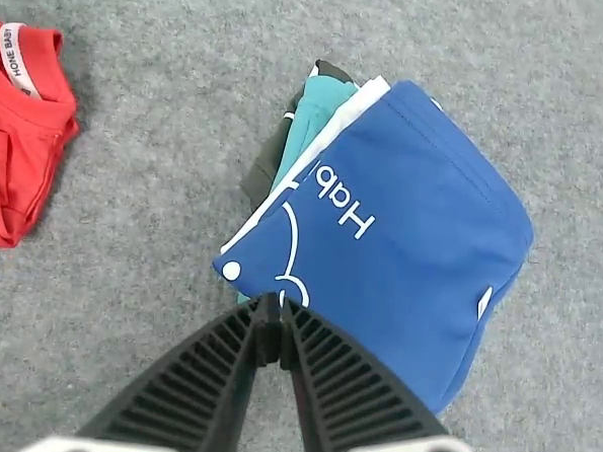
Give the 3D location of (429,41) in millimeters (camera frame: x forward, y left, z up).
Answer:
(404, -112, 162)

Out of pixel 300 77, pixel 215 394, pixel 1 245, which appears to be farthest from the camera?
pixel 300 77

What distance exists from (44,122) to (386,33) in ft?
0.890

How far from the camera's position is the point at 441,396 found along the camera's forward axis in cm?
25.1

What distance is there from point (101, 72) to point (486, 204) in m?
0.263

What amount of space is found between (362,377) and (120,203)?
0.786ft

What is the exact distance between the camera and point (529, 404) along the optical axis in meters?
0.388

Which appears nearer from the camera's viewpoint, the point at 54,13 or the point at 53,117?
the point at 53,117

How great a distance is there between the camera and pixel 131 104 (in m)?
0.305

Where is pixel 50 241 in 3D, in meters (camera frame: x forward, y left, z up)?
(0.276, 0.150, -0.009)

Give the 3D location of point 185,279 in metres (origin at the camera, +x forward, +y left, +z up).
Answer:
(0.301, 0.076, -0.035)

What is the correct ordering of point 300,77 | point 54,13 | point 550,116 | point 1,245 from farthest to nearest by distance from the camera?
point 550,116, point 300,77, point 54,13, point 1,245

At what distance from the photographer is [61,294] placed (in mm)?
274

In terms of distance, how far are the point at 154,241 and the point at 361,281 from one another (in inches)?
5.32

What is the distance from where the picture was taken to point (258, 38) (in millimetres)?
344

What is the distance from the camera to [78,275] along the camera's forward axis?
279 mm

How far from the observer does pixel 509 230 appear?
29.3 centimetres

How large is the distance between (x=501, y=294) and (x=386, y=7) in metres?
0.258

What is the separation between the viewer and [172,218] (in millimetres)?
304

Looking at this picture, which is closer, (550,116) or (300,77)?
(300,77)

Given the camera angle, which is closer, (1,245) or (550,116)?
(1,245)

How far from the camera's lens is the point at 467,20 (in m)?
0.423

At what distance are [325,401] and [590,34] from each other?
21.59 inches
